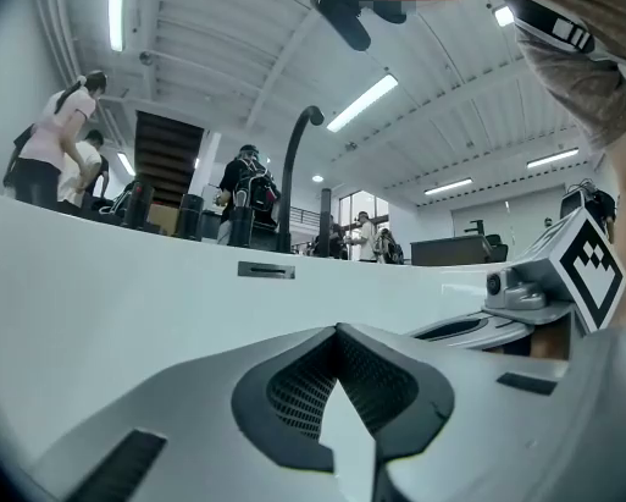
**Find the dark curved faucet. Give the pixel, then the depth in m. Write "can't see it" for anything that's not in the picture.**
289,169, 0.42 metres

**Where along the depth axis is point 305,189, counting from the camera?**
5.24 metres

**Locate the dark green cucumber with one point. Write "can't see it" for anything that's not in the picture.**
can't see it

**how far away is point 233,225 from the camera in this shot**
0.35 metres

